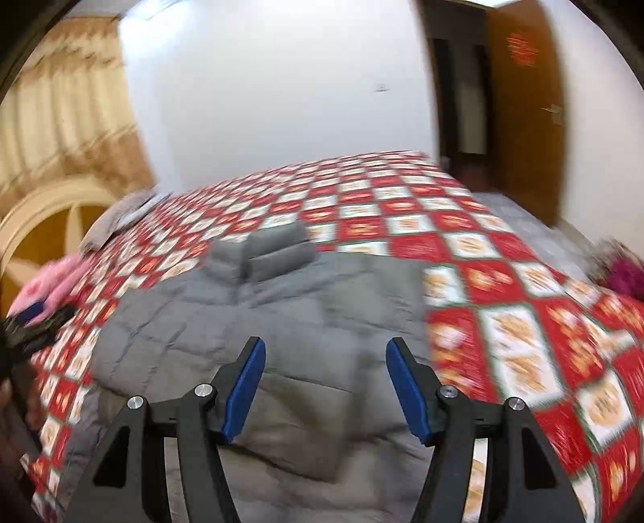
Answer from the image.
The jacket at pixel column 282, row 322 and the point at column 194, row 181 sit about 97.4 in from each other.
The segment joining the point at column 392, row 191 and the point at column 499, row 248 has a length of 13.5 in.
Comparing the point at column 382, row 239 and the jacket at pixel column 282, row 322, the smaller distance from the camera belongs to the jacket at pixel column 282, row 322.
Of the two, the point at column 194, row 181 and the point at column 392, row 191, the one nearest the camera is the point at column 392, row 191.
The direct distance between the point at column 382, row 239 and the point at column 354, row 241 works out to 2.0 in.
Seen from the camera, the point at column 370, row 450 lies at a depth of 5.8 in.
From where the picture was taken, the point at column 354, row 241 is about 17.5 in away.
